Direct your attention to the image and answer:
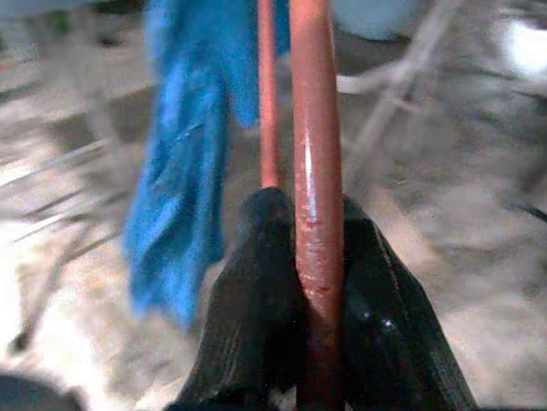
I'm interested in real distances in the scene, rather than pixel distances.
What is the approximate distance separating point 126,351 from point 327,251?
909mm

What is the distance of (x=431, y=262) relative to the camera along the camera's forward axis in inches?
37.91

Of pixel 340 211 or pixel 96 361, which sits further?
pixel 96 361

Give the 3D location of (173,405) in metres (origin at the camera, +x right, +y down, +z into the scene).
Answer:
(-0.016, 0.032, 0.060)

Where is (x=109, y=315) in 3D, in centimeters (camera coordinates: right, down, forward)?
(-39.1, 26.3, 88.6)

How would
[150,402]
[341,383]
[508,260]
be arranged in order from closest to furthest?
[341,383] → [150,402] → [508,260]

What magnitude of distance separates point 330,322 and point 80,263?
41.22 inches

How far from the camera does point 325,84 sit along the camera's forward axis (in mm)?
64

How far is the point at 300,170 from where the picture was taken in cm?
6.3

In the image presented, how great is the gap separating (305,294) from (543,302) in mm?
1094

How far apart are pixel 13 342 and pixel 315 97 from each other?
1.047 m

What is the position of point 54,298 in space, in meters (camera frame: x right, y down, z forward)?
(-0.540, 0.228, 0.913)

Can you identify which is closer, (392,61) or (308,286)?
(308,286)

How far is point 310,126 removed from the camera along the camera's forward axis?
62 millimetres

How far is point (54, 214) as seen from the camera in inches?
41.57

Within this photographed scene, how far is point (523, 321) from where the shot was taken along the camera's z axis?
0.876 metres

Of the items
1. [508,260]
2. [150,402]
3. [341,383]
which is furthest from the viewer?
[508,260]

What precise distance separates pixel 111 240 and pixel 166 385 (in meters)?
0.414

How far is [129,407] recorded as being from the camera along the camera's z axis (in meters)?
0.773

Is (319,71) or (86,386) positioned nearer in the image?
(319,71)

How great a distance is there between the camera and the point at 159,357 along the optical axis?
83.2 cm

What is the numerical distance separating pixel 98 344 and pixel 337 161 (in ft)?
3.096

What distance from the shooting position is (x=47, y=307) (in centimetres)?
90.0
